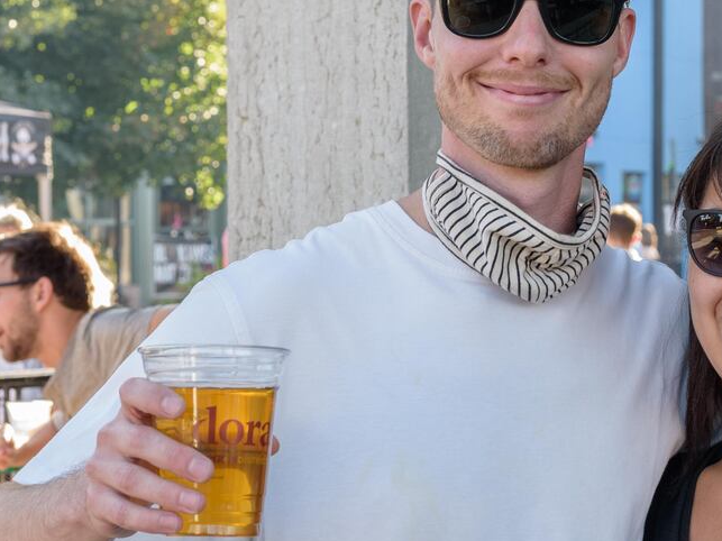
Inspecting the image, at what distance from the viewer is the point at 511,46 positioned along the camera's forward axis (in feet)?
6.93

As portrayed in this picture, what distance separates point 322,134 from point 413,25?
0.93 m

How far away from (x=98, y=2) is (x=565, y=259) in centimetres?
2639

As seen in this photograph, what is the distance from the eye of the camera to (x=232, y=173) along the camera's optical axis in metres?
3.38

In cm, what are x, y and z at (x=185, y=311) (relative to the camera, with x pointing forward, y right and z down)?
(212, -20, 5)

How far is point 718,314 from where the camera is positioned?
208 centimetres

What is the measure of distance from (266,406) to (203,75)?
89.3ft

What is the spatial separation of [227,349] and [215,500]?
135 millimetres

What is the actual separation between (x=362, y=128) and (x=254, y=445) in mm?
1537

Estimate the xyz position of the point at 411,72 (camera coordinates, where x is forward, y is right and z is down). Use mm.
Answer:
(3118, 85, -331)

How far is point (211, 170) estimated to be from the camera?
29.5 metres

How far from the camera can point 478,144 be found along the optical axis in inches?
83.9

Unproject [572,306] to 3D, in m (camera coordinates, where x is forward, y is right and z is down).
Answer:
(2.15, 0.24, 0.04)

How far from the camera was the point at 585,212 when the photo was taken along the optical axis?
7.22 ft

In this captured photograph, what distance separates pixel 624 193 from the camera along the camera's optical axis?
115ft

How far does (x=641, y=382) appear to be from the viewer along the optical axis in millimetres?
2190

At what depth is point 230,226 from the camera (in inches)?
133
